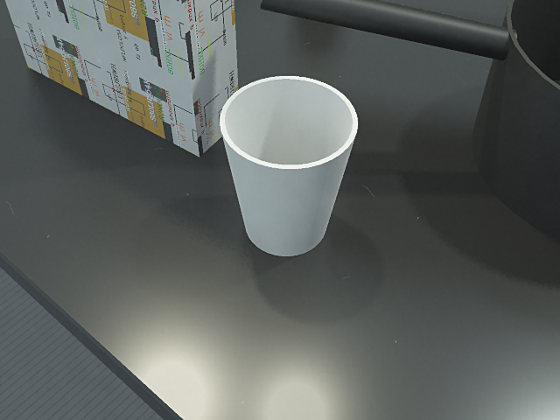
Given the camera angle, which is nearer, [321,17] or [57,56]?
[321,17]

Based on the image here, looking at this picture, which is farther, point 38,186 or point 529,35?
point 529,35

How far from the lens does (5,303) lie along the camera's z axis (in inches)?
50.95

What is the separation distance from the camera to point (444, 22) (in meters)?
0.43

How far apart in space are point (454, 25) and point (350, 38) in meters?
0.20

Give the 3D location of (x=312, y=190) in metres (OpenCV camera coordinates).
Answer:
(0.020, -0.012, 0.395)

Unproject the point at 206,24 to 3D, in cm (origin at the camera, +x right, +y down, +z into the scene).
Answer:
(-5.1, -12.6, 44.7)

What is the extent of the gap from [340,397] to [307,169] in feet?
0.45

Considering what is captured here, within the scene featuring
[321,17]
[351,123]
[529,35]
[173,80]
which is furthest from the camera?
[529,35]

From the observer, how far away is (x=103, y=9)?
46.7 cm

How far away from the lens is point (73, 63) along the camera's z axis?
1.773ft

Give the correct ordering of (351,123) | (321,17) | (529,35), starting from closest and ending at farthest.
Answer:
1. (351,123)
2. (321,17)
3. (529,35)

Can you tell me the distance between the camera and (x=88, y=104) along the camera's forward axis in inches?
22.02

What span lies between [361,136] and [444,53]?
14.3 centimetres

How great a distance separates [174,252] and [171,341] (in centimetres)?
7.0

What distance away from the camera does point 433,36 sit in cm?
43.5

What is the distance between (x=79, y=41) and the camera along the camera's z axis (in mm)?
513

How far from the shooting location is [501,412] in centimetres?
38.6

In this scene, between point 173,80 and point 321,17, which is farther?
point 173,80

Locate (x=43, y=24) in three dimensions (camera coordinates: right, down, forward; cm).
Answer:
(-19.1, -15.0, 52.8)

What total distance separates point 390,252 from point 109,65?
0.850 ft

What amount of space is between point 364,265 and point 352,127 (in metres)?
0.11

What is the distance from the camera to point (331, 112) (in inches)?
16.82
